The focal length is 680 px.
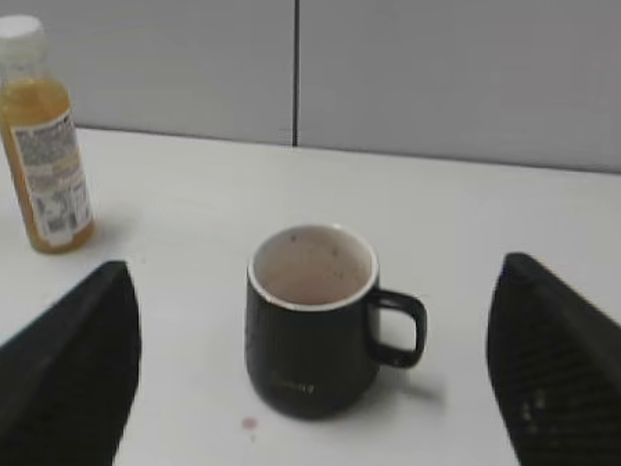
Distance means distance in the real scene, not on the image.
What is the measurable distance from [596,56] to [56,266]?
0.480 metres

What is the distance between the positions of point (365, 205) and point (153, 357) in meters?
0.229

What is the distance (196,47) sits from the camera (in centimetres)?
62.7

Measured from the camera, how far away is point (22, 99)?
0.473 meters

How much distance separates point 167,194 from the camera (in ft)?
2.018

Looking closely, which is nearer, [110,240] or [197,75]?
[110,240]

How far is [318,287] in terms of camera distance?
472mm

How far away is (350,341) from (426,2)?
0.313m

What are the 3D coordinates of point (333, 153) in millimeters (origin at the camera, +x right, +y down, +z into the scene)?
(23, -79, 668)

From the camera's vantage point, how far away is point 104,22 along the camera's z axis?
626 mm

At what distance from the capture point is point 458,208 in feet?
1.972

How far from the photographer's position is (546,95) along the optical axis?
604 millimetres

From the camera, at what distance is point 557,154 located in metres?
0.642

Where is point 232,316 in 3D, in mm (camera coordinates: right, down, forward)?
(-57, 60, 503)

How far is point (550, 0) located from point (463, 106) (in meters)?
0.120

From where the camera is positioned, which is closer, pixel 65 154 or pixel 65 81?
pixel 65 154

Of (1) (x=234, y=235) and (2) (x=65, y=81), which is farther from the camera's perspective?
(2) (x=65, y=81)
